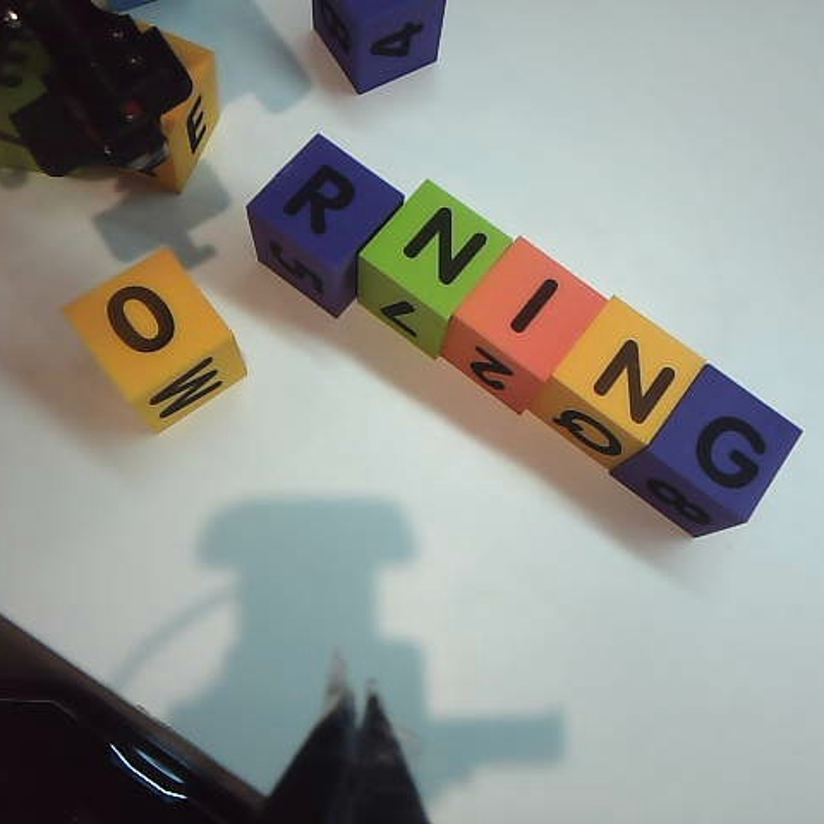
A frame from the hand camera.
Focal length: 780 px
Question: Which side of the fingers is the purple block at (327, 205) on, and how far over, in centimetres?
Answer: For the purple block at (327, 205): 4.1 centimetres to the left.

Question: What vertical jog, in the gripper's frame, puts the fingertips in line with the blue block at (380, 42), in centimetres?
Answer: The up/down move of the end effector in its own frame that lines it up with the blue block at (380, 42) is 3.4 centimetres up.

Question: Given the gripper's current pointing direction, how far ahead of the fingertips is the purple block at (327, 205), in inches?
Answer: About 10.7 inches.

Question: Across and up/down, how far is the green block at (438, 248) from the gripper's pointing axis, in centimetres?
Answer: Aligning the claw with the green block at (438, 248) in gripper coordinates takes 0.7 centimetres to the right and 3.3 centimetres down.

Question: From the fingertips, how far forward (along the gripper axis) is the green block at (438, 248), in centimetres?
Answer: 25.6 centimetres or so.

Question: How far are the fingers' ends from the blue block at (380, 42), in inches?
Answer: Roughly 14.4 inches.

